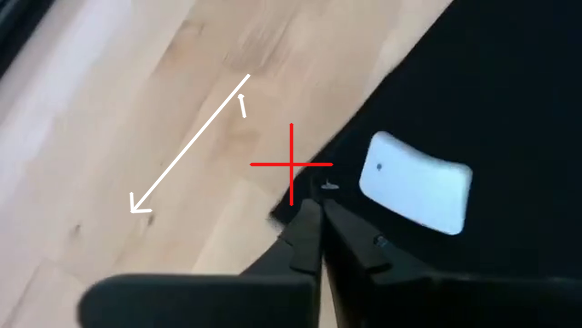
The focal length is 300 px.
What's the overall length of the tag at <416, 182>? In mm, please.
64
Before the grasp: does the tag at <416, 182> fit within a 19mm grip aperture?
Nope
